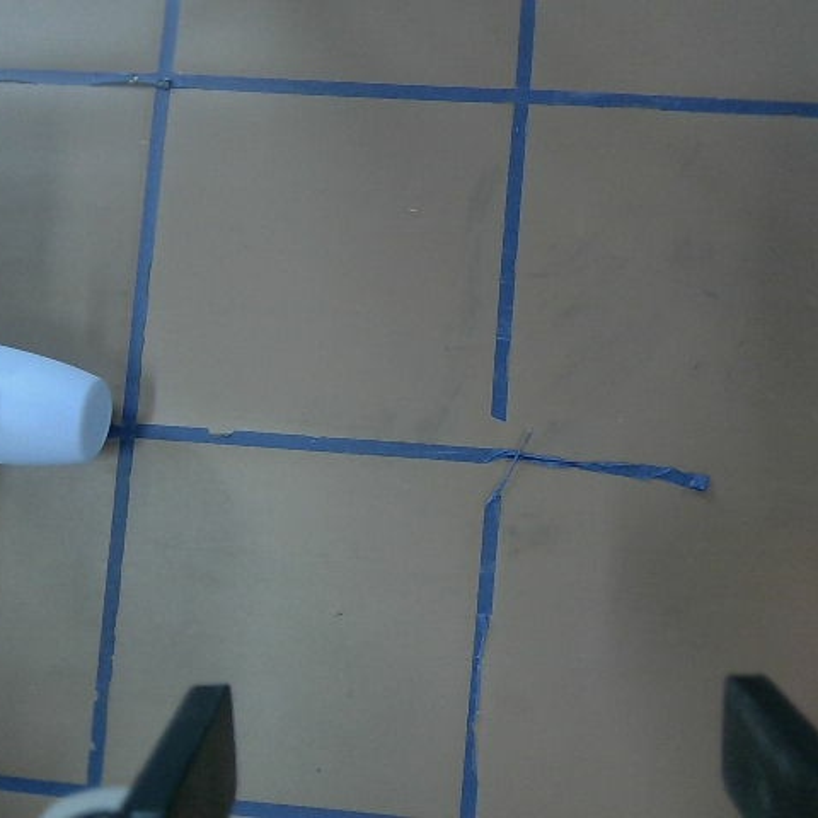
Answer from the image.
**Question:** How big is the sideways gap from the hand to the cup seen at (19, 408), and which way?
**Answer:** left: 9.7 inches

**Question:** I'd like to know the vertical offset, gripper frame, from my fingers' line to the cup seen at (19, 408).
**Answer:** up: 1.1 inches

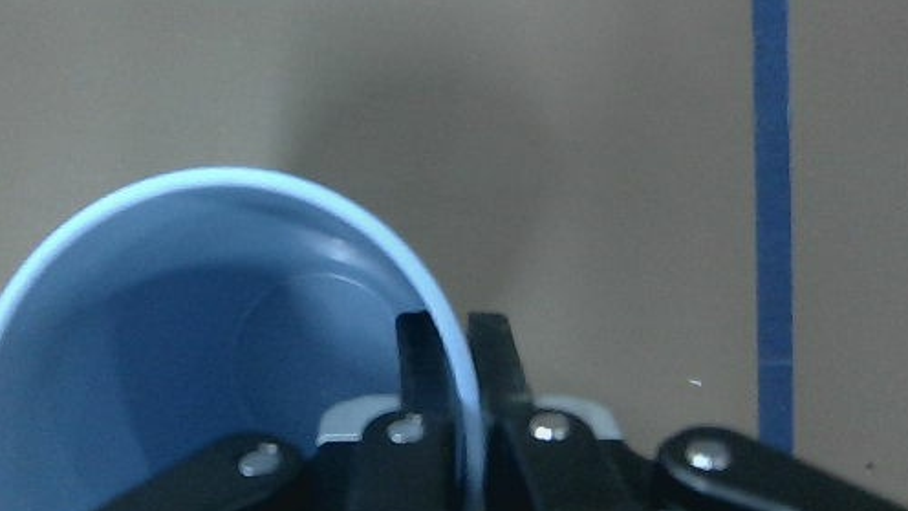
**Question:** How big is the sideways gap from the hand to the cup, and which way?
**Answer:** left: 2.3 inches

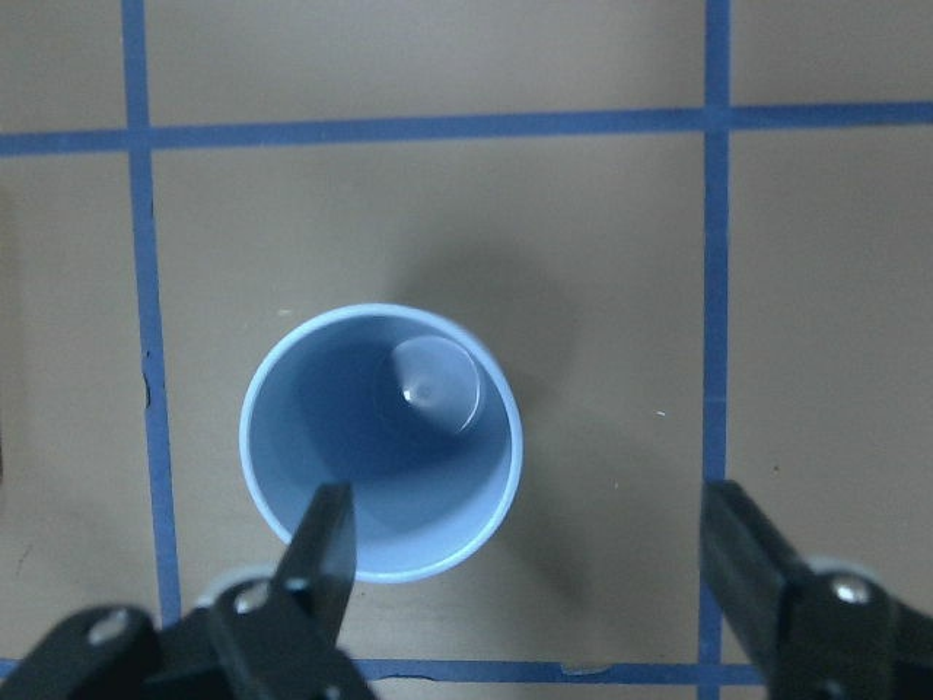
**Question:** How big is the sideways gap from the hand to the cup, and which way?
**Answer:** left: 2.2 inches

